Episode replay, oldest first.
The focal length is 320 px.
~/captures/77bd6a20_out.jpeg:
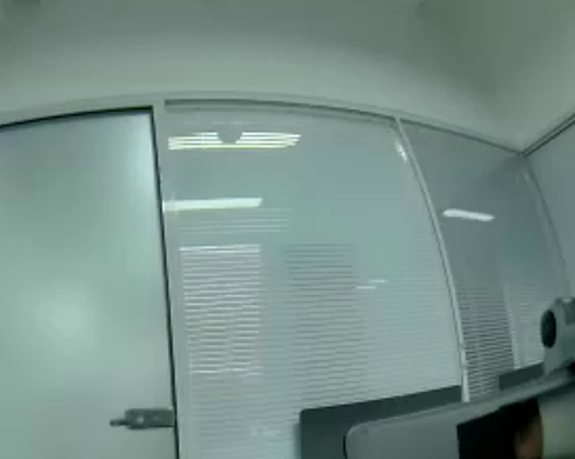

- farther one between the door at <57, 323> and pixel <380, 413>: Pixel <380, 413>
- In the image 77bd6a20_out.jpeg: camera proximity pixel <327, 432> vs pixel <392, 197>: Pixel <327, 432>
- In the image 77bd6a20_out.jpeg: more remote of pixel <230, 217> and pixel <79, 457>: Pixel <230, 217>
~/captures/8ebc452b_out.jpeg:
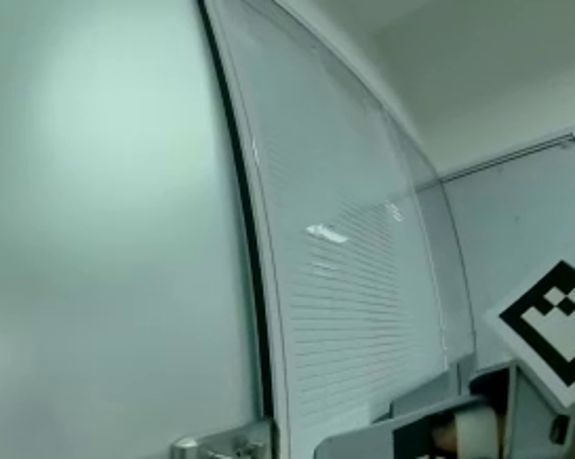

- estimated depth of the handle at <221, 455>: 360 mm
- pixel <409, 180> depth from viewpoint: 1767 mm
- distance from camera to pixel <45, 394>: 217 mm
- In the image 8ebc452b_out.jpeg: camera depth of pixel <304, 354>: 575 mm
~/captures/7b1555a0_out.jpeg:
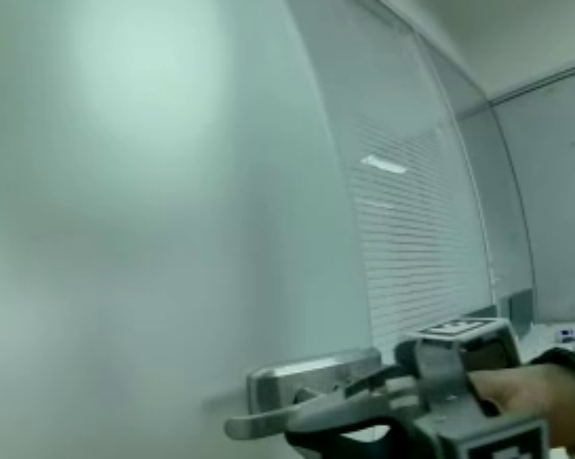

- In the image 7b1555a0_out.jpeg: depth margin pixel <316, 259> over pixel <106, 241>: 268 mm
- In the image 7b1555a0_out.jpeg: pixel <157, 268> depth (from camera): 432 mm
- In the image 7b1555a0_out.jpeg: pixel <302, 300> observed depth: 610 mm
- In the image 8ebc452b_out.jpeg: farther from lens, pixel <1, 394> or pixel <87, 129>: Pixel <87, 129>
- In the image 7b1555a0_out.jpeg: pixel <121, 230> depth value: 410 mm
